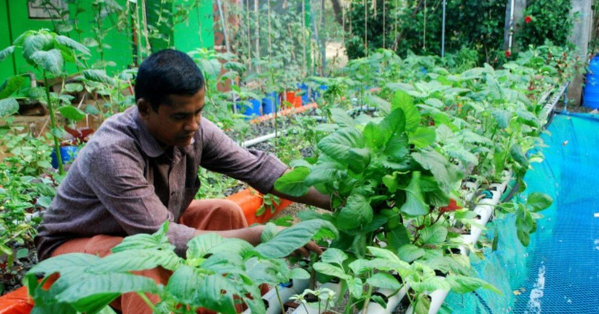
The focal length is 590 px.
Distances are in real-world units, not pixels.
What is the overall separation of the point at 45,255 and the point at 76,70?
537cm

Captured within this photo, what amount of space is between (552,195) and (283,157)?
71.5 inches

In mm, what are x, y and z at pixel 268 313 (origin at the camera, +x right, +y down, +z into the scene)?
(-88, 446, 1685)

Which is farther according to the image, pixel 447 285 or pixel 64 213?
pixel 64 213

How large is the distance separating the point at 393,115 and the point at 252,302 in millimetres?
841

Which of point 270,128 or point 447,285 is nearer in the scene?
point 447,285

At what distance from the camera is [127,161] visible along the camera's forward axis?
1.84 m

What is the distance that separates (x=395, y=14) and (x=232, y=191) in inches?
259

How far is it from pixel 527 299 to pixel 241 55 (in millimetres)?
4722

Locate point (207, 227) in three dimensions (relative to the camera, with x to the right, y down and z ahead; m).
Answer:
(-0.37, 0.28, 2.39)

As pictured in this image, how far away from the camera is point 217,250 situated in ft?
3.87

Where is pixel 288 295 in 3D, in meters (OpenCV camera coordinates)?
(-0.03, 0.43, 1.85)

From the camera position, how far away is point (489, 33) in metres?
9.38

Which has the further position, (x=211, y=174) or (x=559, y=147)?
(x=559, y=147)

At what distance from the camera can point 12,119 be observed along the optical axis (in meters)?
3.40

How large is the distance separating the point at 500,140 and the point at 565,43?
21.0ft

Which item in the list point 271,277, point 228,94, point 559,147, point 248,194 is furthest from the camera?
point 559,147

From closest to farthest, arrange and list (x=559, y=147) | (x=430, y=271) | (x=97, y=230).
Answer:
(x=430, y=271) → (x=97, y=230) → (x=559, y=147)

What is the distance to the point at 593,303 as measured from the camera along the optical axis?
8.24 ft

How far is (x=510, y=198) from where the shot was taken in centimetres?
342

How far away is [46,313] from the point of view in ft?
3.36

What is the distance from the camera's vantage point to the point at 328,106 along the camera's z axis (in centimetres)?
467

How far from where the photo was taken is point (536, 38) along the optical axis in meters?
9.04
